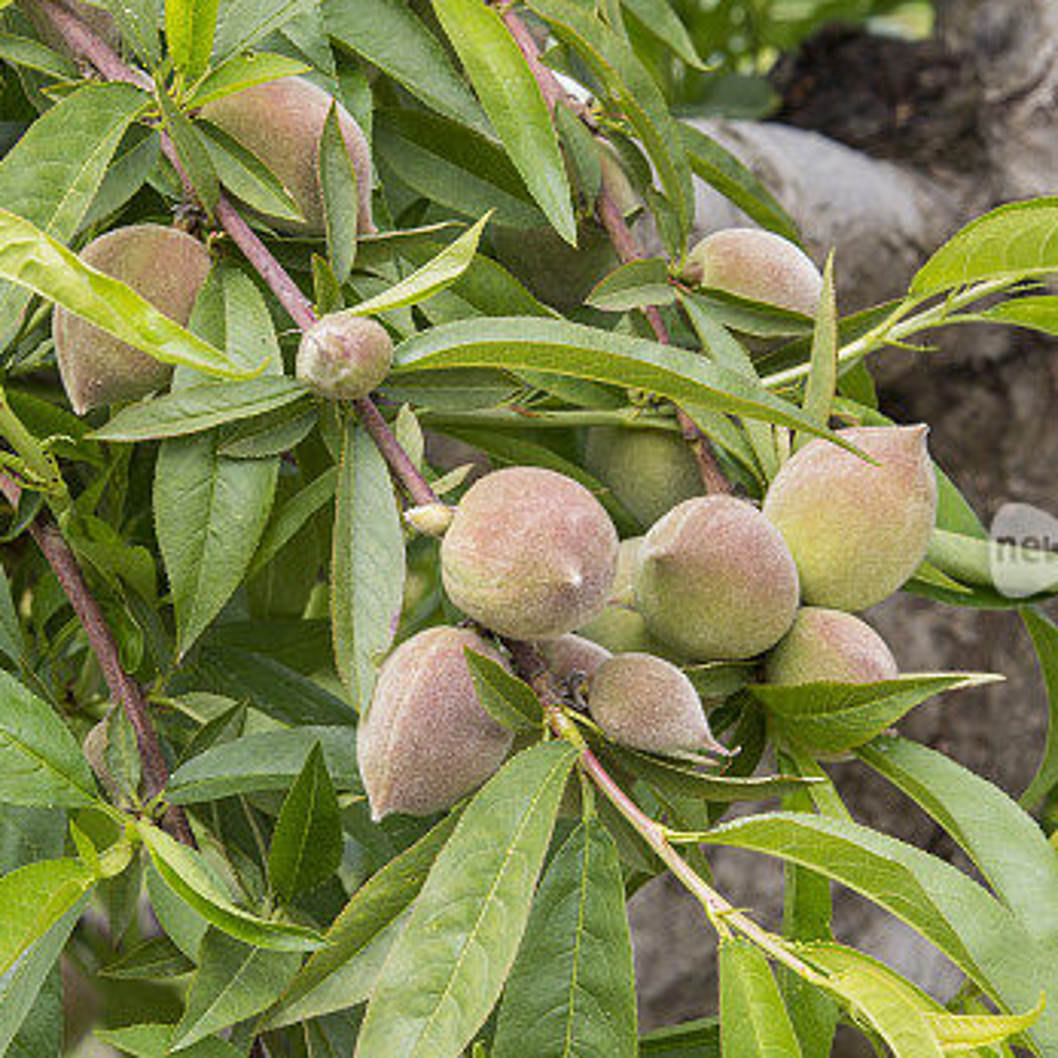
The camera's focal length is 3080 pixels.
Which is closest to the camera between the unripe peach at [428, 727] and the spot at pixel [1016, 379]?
the unripe peach at [428, 727]

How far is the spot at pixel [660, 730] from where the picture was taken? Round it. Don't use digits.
sixty centimetres

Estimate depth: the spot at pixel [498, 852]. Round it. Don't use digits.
fifty-eight centimetres

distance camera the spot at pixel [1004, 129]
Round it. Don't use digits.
one hundred eight centimetres

